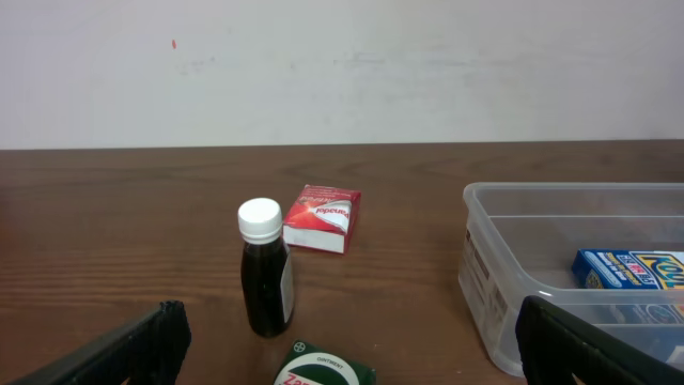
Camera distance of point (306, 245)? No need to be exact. approx. 38 centimetres
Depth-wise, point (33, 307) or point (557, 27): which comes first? point (33, 307)
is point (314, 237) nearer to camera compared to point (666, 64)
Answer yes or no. yes
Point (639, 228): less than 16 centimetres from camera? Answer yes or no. no
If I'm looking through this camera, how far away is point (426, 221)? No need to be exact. approx. 43 centimetres
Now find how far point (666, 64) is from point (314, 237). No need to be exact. approx. 68 centimetres
